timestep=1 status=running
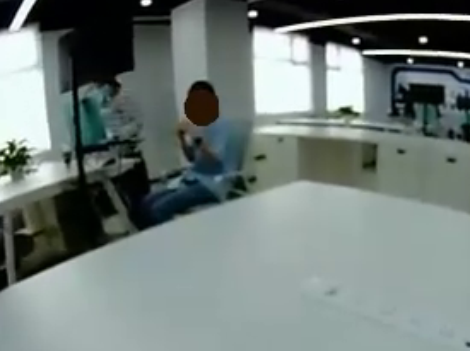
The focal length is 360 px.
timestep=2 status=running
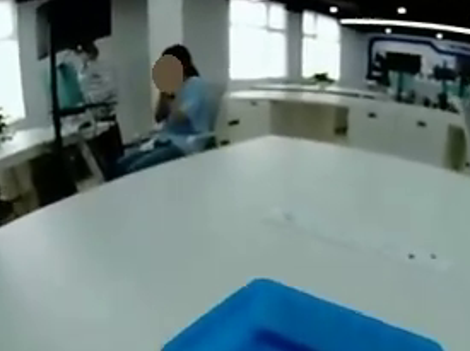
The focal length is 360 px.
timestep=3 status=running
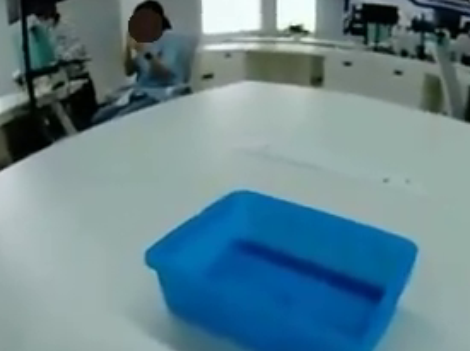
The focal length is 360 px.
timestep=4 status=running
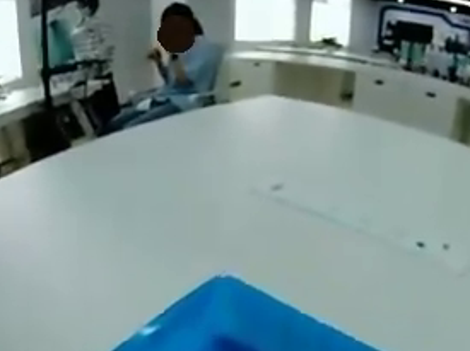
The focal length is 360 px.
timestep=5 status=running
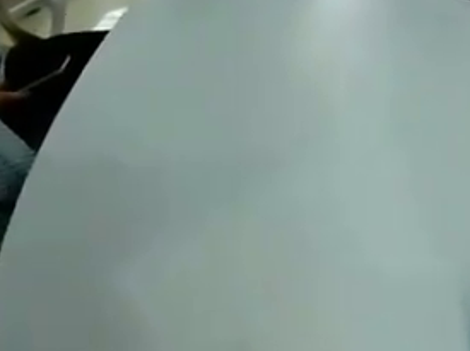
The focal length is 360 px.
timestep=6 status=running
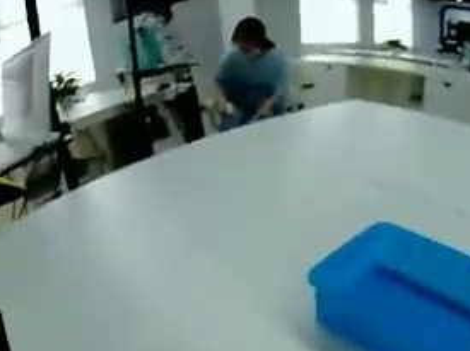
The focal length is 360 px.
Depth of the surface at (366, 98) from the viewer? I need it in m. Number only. 3.30
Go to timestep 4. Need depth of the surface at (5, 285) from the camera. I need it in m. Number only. 0.31
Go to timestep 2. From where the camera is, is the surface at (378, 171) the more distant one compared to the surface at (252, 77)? No.
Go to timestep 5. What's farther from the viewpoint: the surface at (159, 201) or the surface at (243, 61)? surface at (243, 61)
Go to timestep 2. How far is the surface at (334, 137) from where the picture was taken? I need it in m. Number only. 3.99
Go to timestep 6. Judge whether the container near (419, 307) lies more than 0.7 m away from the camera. No.
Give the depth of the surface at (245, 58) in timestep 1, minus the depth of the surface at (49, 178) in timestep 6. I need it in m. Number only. 2.22
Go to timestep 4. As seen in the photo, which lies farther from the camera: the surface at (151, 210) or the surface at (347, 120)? surface at (347, 120)
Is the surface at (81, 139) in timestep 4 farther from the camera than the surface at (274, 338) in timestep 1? Yes.
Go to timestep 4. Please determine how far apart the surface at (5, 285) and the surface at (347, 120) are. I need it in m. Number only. 0.79
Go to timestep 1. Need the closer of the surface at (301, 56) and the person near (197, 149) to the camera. person near (197, 149)
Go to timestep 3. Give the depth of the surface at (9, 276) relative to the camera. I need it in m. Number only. 0.32
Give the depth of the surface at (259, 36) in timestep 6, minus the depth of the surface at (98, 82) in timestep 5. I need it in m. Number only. 1.93
